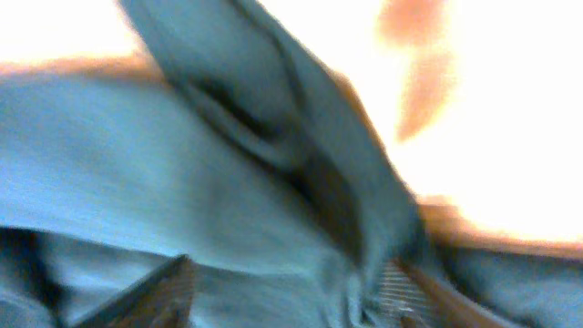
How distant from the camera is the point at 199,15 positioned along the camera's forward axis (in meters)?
0.10

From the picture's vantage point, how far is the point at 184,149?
5.33 inches

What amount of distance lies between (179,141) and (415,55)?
0.10 m

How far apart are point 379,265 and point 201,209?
0.308ft

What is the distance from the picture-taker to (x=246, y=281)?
18.1 cm

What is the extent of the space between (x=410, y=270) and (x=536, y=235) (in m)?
0.08

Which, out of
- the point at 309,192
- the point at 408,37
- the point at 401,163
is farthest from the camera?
the point at 309,192

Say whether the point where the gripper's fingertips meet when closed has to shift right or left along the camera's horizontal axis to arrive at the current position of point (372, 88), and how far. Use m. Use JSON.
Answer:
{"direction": "right", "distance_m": 0.029}

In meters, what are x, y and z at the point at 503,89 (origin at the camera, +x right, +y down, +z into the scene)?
(0.069, -0.024, 0.094)

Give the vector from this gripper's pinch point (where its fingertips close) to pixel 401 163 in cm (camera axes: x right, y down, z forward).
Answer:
(4.5, -3.5, 2.1)

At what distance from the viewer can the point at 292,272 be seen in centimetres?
16.7

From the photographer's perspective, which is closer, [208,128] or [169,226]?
[208,128]

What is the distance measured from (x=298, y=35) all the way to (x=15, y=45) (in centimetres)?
12.2

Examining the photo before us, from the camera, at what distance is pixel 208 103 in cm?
12.4

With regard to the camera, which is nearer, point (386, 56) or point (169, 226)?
point (386, 56)

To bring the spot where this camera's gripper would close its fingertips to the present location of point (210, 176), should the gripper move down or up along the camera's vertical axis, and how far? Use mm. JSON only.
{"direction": "up", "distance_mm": 28}

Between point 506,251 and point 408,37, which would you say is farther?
point 506,251

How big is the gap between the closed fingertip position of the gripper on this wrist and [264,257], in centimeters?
7.0

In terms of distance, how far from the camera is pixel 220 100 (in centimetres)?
12.3

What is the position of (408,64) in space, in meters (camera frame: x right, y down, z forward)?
(0.039, -0.032, 0.097)

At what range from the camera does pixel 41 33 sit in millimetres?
119

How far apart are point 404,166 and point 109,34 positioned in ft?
0.42

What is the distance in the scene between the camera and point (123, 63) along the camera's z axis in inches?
4.76

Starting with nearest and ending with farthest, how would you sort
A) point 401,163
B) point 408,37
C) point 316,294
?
point 408,37 < point 401,163 < point 316,294

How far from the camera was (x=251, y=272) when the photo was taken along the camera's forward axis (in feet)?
0.57

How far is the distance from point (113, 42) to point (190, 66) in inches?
1.29

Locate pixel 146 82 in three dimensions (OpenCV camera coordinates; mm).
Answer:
(-59, -33, 122)
